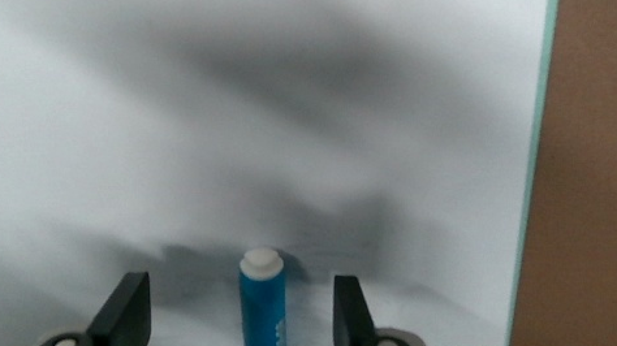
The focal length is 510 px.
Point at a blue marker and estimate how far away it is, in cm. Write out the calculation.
Location: (262, 266)
Edges: (243, 338), (285, 337)
Apparent size = sqrt((285 - 243)^2 + (338 - 337)^2) = 42 px
Actual size: about 1.5 cm
Distance = focal length * actual size / apparent size = 510 * 1.5 / 42 = 18.2 cm
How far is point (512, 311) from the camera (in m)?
0.183
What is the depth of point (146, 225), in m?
0.183
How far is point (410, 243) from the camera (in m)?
0.178
